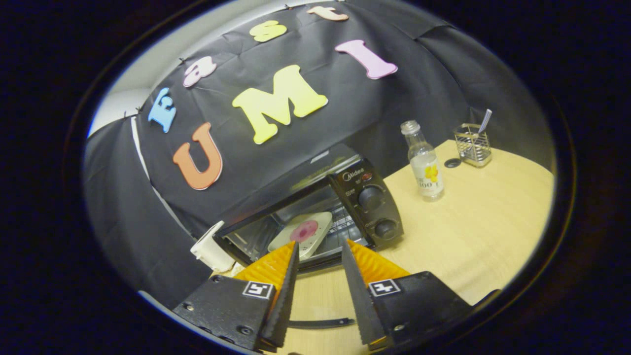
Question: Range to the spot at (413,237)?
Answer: 8.8 inches

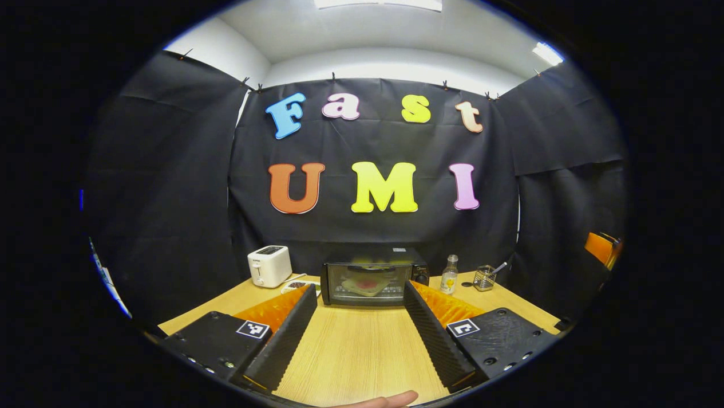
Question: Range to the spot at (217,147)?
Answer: 27.8 inches

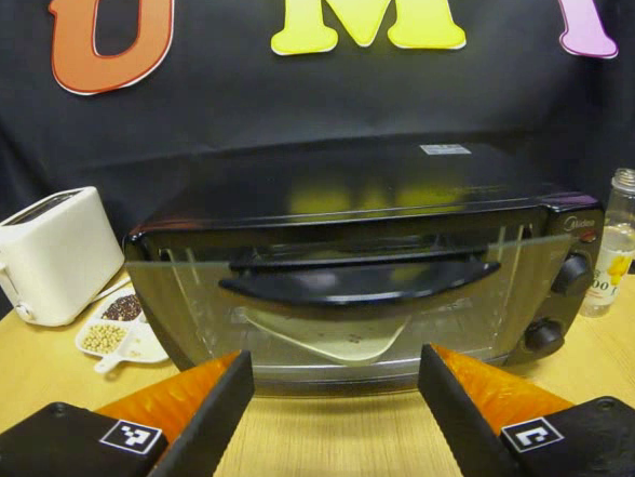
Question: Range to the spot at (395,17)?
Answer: 17.4 inches

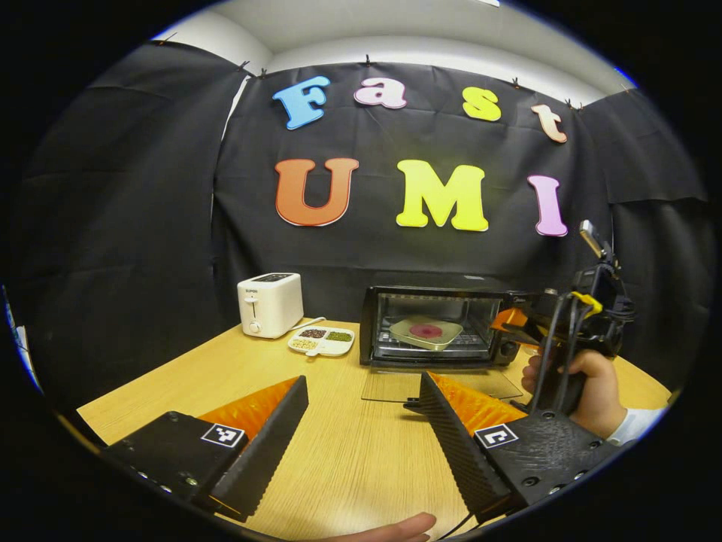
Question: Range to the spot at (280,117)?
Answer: 29.8 inches

